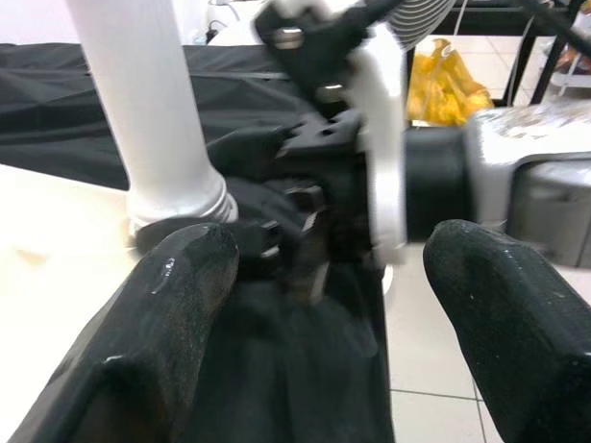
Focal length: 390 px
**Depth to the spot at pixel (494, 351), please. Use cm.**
7.1 cm or so.

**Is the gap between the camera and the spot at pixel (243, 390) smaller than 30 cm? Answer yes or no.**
yes

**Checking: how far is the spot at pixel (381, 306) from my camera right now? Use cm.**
It's 20.4 cm away.

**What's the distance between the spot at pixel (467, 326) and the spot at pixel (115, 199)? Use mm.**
That's roughly 215 mm.

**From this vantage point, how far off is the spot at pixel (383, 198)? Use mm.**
The camera is 139 mm from the spot at pixel (383, 198).

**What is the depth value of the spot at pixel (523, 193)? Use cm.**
Maybe 12.8 cm.

